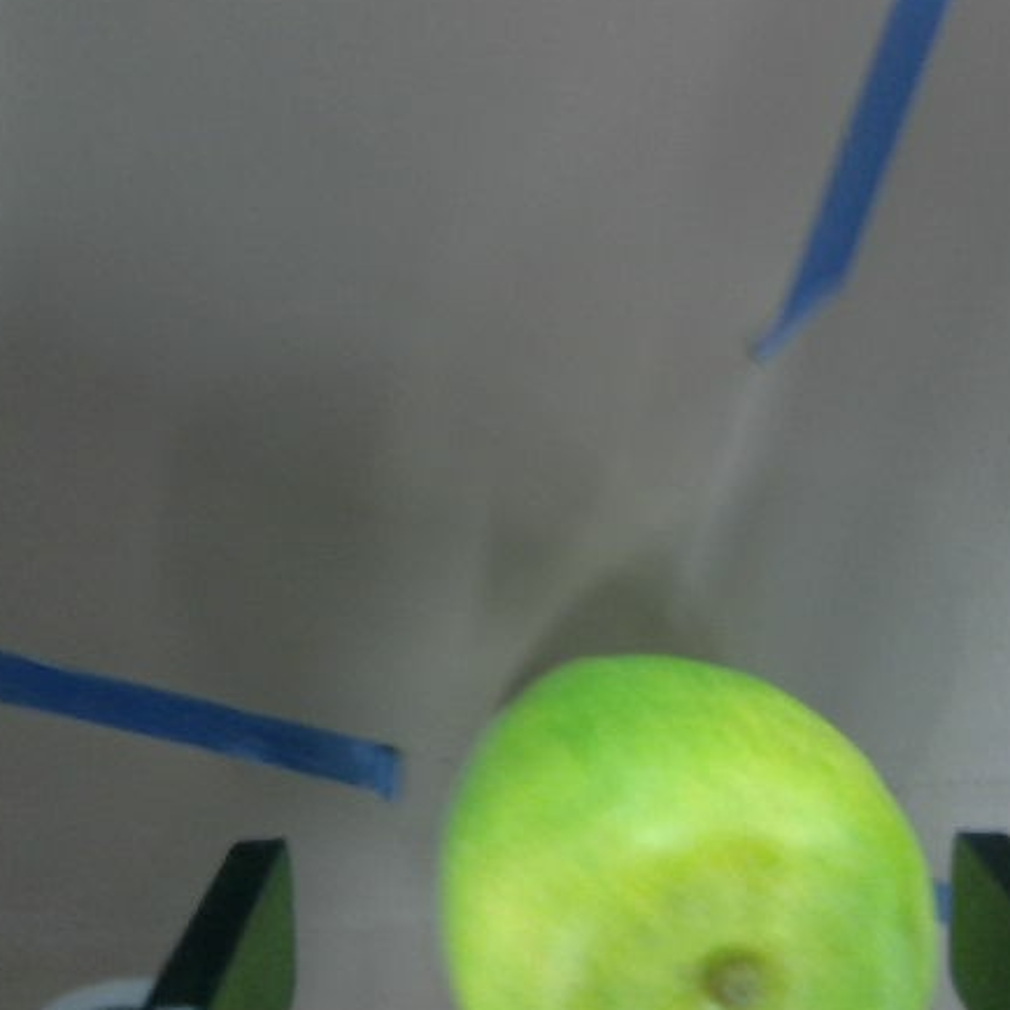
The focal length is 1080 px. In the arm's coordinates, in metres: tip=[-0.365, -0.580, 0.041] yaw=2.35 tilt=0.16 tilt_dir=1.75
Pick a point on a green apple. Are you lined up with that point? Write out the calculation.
Green apple: at (685, 843)
Spot straight below the gripper: (613, 859)
Offset right in the image ≈ 0.010 m
Offset up in the image ≈ 0.003 m
Image right, in the arm's axes = (cos(yaw), sin(yaw)) = (cos(2.35), sin(2.35)) = (-0.703, 0.711)
Image up, in the arm's axes = (-sin(yaw), cos(yaw)) = (-0.711, -0.703)
Move = offset right × image right + offset up × image up = 0.010 × (-0.703, 0.711) + 0.003 × (-0.711, -0.703) = (-0.009, 0.005) m
New position = tip + move = (-0.365, -0.580) + (-0.009, 0.005) = (-0.374, -0.575) m
Distance to move = √((-0.009)² + 0.005²) = 0.010 m
Lined up (within 0.02 m)? 0.010 < 0.02, so yes
